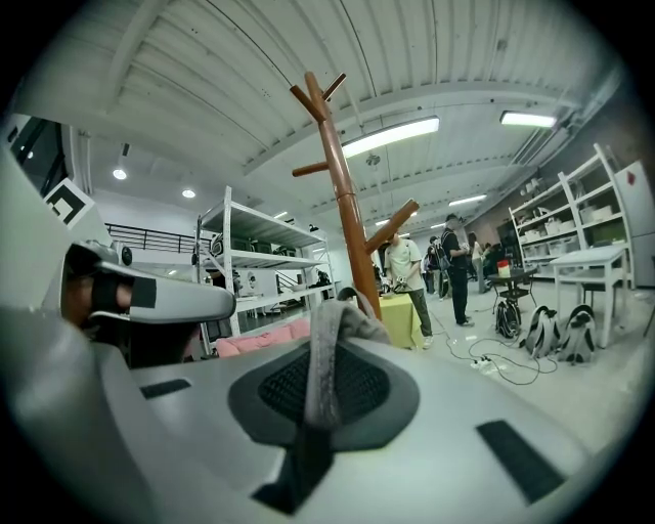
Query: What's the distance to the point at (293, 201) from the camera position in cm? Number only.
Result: 300
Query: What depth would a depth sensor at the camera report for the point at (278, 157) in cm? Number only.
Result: 165
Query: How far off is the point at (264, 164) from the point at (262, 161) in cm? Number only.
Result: 5
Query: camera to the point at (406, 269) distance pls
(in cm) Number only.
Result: 183
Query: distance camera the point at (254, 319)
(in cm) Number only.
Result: 398
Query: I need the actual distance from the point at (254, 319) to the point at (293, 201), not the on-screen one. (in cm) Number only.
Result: 337
